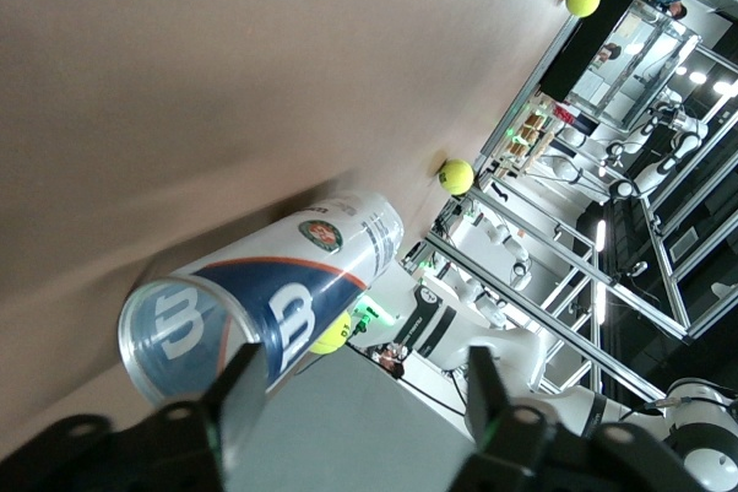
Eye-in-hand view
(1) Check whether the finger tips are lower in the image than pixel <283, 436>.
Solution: no
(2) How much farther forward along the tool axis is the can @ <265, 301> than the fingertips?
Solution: 4.4 cm
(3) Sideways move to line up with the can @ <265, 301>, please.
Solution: 4.7 cm left
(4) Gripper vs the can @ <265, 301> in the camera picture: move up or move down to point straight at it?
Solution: up
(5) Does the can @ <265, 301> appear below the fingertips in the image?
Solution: no
